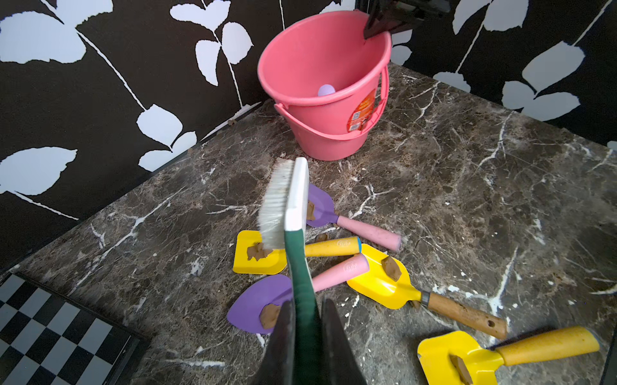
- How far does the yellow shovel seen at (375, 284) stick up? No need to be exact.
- 0.04 meters.
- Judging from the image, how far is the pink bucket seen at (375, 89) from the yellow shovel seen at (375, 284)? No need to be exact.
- 0.28 meters.
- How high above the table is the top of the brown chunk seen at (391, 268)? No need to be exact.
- 0.02 meters.
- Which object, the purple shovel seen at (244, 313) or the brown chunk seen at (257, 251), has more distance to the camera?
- The brown chunk.
